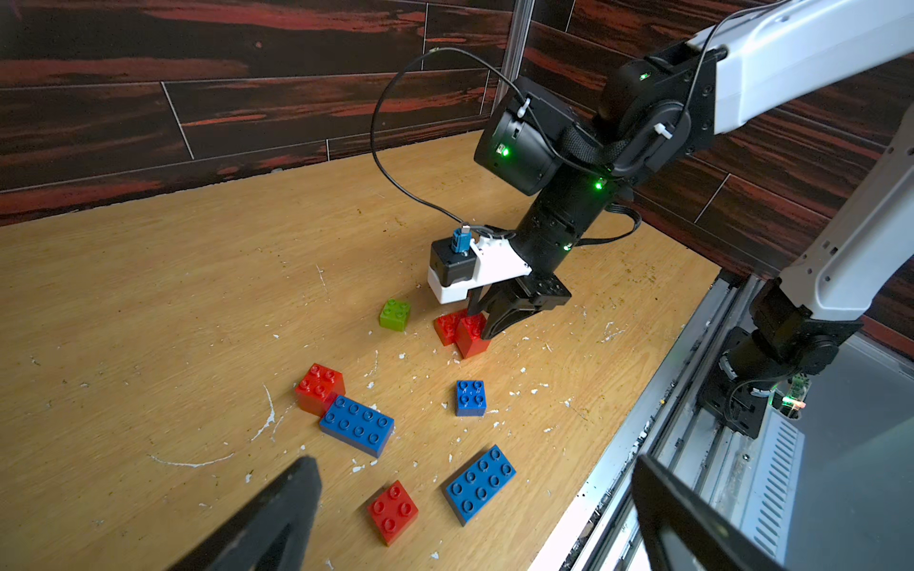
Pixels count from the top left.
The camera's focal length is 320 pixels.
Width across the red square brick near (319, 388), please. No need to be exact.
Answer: Around 4 centimeters.
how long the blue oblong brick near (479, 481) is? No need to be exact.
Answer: Around 7 centimeters.
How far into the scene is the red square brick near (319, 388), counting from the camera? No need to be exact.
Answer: Around 31 centimeters.
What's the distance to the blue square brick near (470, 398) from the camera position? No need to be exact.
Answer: Around 35 centimeters.
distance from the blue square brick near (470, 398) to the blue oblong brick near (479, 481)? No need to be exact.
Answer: Around 8 centimeters.
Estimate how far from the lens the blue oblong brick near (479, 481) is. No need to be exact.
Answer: Around 30 centimeters.
